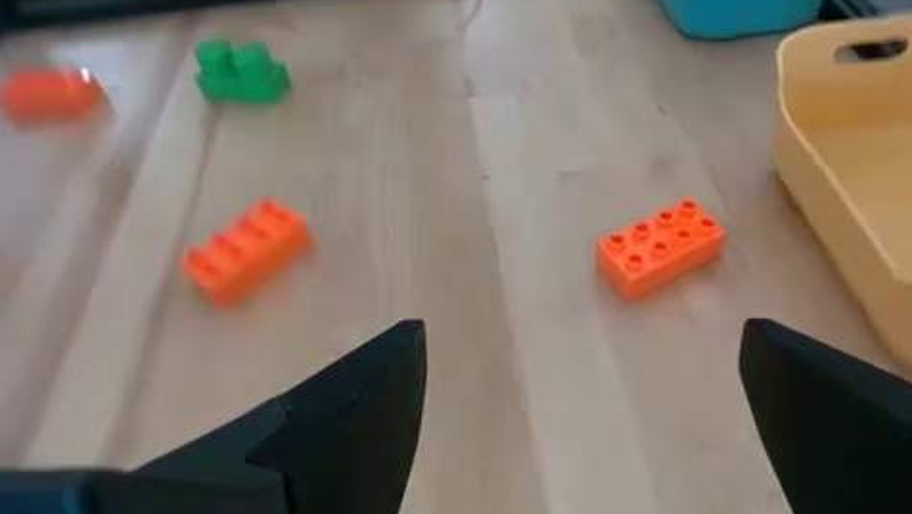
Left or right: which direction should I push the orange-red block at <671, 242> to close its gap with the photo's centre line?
left
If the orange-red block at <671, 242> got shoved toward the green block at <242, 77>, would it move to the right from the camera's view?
no
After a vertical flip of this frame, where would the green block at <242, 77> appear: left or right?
left
